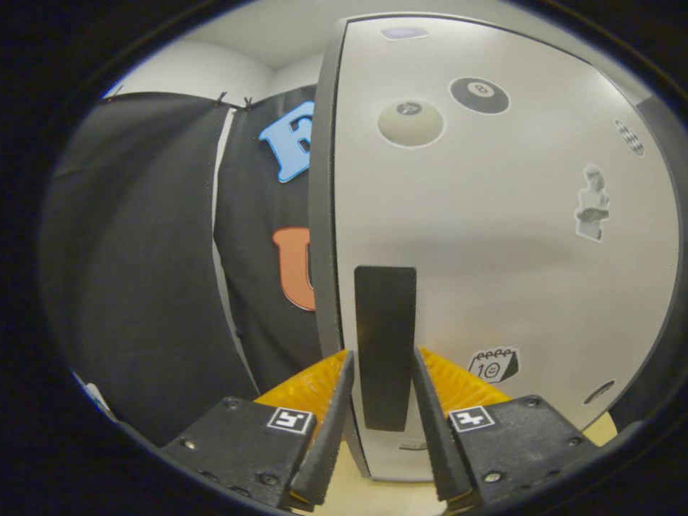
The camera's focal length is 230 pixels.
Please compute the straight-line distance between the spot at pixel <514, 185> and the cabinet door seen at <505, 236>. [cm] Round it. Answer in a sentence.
The estimated distance from the cabinet door seen at <505, 236> to the spot at pixel <514, 185> is 4 cm.
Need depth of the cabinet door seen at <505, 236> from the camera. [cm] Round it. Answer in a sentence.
The camera is separated from the cabinet door seen at <505, 236> by 12 cm.
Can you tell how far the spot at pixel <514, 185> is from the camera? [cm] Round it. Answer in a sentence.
The distance from the camera to the spot at pixel <514, 185> is 11 cm.
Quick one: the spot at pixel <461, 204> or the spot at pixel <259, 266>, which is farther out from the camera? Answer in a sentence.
Ranking the spot at pixel <259, 266> and the spot at pixel <461, 204> by depth, the farther comes out as the spot at pixel <259, 266>.
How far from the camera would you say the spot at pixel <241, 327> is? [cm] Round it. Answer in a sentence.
The distance between the lens and the spot at pixel <241, 327> is 82 cm.
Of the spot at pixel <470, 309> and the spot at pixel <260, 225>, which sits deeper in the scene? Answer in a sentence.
Comparing the spot at pixel <260, 225> and the spot at pixel <470, 309>, the more distant object is the spot at pixel <260, 225>.
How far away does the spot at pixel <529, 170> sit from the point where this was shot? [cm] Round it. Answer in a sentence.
Seen from the camera, the spot at pixel <529, 170> lies at a depth of 10 cm.
